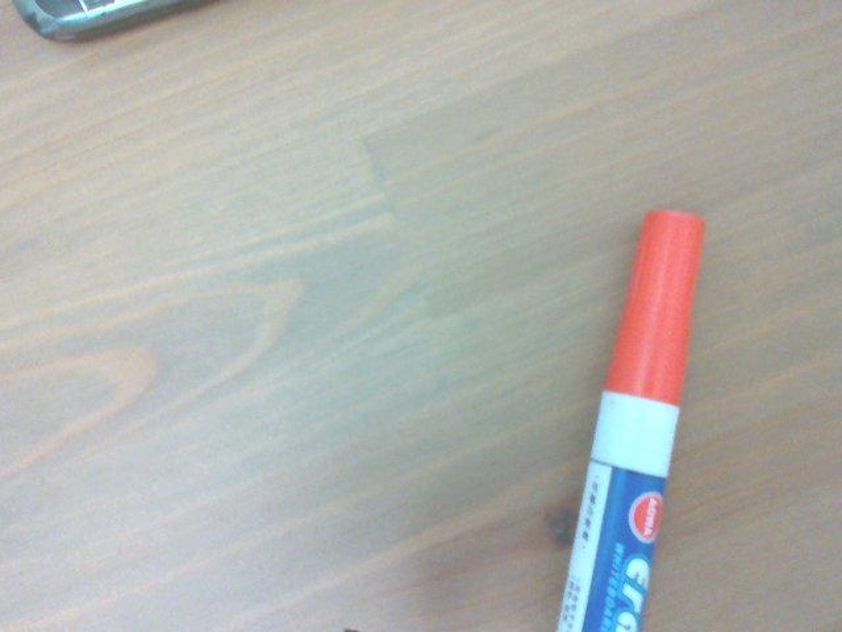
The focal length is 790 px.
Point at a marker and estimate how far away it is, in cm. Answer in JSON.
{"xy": [619, 526], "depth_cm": 16.1}
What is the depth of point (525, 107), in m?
0.19
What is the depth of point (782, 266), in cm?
18.3
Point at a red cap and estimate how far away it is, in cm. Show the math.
Position in the image: (653, 341)
Edges: (641, 397), (681, 212)
Apparent span = √((681 − 641)² + (397 − 212)²) = 189 px
Actual span ≈ 4.1 cm
Distance from the camera = focal length × actual span / apparent span = 790 × 4.1 / 189 = 17.1 cm
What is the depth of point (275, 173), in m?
0.19
